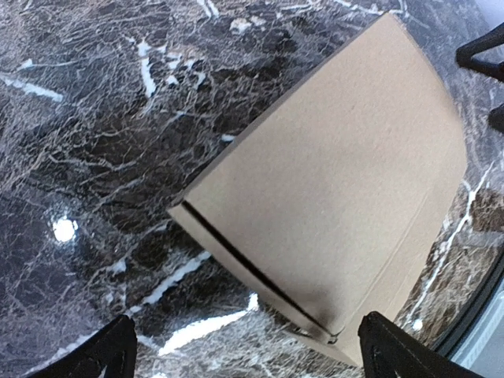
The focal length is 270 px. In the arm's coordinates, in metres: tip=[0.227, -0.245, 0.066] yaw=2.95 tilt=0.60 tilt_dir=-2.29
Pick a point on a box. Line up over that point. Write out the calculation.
Box: at (323, 208)
Where the gripper would land: (219, 294)
Gap right in the picture ≈ 0.031 m
Gap up in the picture ≈ 0.048 m
Picture right, in the arm's axes = (cos(yaw), sin(yaw)) = (cos(2.95), sin(2.95)) = (-0.982, 0.190)
Picture up, in the arm's axes = (-sin(yaw), cos(yaw)) = (-0.190, -0.982)
Move = gap right × picture right + gap up × picture up = 0.031 × (-0.982, 0.190) + 0.048 × (-0.190, -0.982) = (-0.040, -0.041) m
Goal = tip + move = (0.227, -0.245) + (-0.040, -0.041) = (0.187, -0.286) m
Length of the move = √((-0.040)² + (-0.041)²) = 0.057 m
Lined up before the move (within 0.02 m)? 0.057 ≥ 0.02, so no
